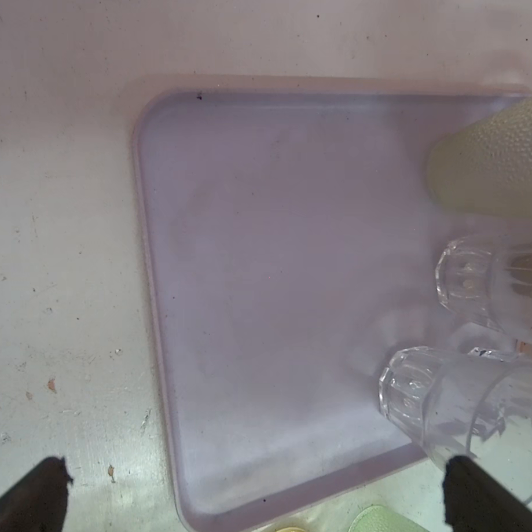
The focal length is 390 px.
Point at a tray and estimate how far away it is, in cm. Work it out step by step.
Position in the image: (296, 227)
Opposite edges: (319, 500), (326, 93)
Apparent size = √((326 - 319)² + (500 - 93)²) = 407 px
Physical size ≈ 27.7 cm
Depth = focal length × physical size / apparent size = 390 × 27.7 / 407 = 26.5 cm
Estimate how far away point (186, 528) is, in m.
0.25
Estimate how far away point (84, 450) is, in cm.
23.1
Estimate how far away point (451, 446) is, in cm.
24.8
